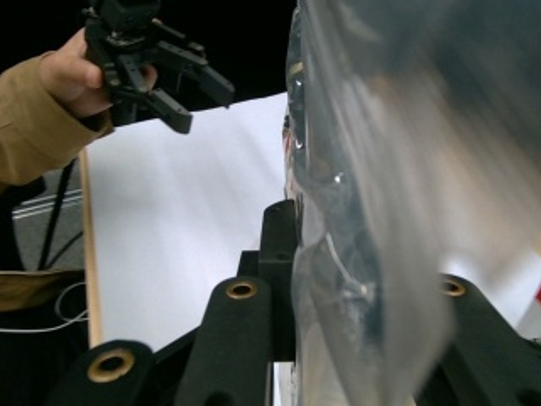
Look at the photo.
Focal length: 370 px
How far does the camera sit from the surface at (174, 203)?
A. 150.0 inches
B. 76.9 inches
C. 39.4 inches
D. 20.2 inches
D.
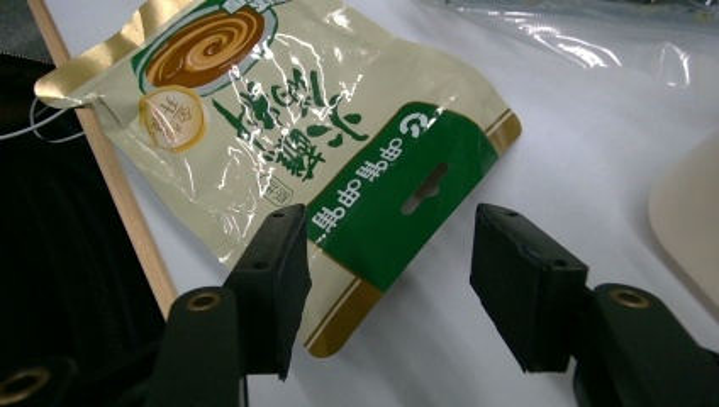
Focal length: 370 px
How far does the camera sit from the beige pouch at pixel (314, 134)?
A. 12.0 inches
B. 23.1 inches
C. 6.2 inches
C.
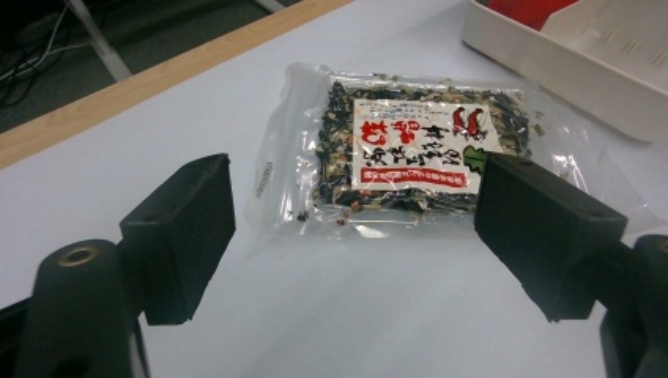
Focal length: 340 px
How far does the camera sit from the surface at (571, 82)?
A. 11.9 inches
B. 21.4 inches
A.
